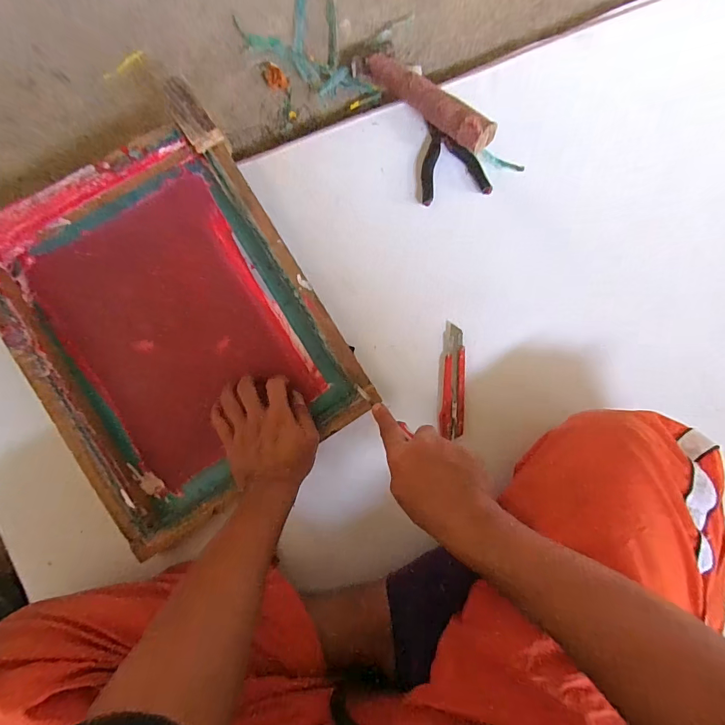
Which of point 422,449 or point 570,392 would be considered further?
point 570,392

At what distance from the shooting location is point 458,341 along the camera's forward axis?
0.550m

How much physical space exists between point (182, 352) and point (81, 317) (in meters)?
0.137

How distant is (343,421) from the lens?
503 millimetres

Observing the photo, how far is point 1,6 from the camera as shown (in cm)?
56.2

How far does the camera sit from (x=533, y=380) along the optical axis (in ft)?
1.956

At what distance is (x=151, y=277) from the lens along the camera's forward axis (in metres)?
0.554

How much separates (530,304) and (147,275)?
1.810 feet

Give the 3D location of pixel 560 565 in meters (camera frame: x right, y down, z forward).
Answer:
(0.168, 0.172, 0.335)

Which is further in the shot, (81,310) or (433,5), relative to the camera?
(433,5)

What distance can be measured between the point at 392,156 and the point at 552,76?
275 millimetres

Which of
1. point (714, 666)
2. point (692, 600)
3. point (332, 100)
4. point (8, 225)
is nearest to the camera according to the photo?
point (714, 666)

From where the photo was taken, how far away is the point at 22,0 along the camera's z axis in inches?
22.31

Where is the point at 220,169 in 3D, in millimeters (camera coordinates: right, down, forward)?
(-182, -248, 507)

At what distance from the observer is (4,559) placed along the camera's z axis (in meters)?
0.515

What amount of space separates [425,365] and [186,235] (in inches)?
15.07

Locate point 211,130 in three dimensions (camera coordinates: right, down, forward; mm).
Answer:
(-191, -293, 499)

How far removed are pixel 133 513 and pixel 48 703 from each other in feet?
0.600

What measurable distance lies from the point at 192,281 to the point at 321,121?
31.2 cm

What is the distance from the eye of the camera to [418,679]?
42.5 centimetres

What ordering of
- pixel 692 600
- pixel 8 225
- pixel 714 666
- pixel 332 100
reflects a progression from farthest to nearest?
pixel 332 100
pixel 8 225
pixel 692 600
pixel 714 666

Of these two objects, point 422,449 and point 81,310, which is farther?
point 81,310

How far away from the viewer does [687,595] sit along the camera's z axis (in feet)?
1.229
